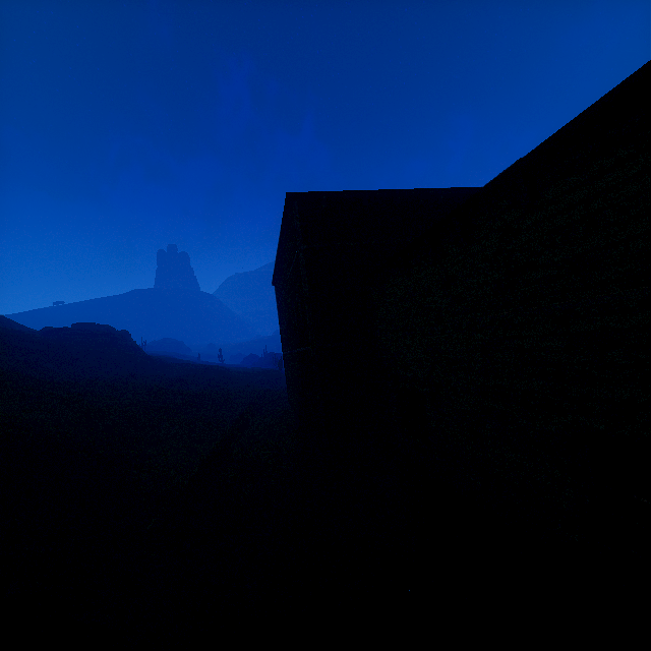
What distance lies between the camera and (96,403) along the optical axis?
2136cm

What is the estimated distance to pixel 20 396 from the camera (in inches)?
736

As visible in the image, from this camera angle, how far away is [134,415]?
21.5 metres

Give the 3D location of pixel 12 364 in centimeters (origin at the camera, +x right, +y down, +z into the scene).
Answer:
(-2917, 365, 3036)

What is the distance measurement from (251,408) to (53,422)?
15503mm

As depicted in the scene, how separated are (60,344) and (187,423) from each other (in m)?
31.4

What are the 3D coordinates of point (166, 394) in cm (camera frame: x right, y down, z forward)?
(-1461, 630, 2988)

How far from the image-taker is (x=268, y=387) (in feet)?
162

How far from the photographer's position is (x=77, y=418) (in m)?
17.3

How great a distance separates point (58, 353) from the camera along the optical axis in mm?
38000

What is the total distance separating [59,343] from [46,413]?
3342 cm

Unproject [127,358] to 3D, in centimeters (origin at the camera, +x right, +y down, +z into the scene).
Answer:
(-2870, 480, 4722)

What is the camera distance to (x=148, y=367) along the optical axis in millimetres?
47625

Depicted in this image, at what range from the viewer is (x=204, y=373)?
159 feet

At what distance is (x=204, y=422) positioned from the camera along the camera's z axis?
24.8 meters
